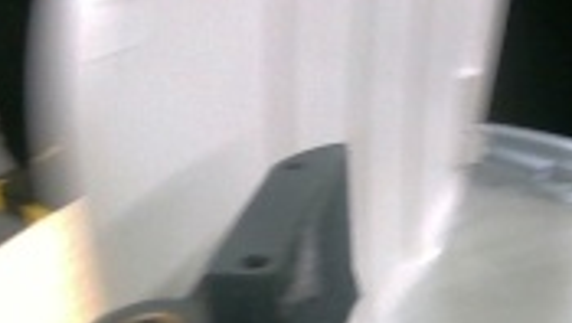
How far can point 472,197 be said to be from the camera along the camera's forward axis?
254mm

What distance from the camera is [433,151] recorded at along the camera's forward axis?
0.233 m

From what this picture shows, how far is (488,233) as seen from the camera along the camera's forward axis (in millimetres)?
257

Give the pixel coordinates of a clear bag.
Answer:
(570, 318)

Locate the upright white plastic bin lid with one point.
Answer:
(279, 8)

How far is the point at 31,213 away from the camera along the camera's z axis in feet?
5.795

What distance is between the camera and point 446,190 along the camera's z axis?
25.0cm

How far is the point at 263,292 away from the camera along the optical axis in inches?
3.00
